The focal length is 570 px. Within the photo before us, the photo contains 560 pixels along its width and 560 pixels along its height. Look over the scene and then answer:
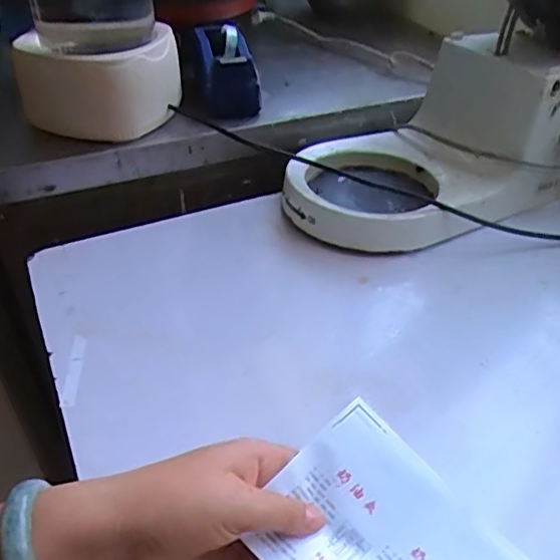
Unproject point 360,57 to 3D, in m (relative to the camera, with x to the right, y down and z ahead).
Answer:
(0.125, -0.343, 0.888)

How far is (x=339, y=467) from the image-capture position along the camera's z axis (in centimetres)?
35.1

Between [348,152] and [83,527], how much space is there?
54.1cm

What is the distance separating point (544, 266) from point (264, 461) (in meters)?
0.393

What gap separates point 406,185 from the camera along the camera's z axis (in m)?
0.679

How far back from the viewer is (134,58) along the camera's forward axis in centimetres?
60.7

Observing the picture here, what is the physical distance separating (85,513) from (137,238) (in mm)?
375

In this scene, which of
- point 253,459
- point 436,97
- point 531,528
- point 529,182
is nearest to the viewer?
point 253,459

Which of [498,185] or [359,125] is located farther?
[359,125]

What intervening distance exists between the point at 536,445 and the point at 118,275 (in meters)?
0.409

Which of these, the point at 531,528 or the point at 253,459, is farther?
the point at 531,528

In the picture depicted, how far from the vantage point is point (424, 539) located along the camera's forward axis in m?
0.336

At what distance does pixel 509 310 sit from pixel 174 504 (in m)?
0.371

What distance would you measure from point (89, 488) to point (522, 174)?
53.9 centimetres

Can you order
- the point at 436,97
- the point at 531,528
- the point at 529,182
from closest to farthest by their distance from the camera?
the point at 531,528
the point at 529,182
the point at 436,97

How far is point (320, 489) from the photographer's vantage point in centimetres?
34.5

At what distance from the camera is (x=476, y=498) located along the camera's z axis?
37.3cm

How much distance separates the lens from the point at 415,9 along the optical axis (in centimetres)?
100.9

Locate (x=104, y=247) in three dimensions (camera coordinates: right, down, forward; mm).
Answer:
(-185, -34, 607)

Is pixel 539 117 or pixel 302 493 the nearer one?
pixel 302 493

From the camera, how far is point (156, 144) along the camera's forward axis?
25.22 inches

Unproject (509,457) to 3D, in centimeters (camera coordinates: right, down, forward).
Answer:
(16.4, 12.6, 41.0)

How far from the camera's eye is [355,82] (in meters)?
0.847
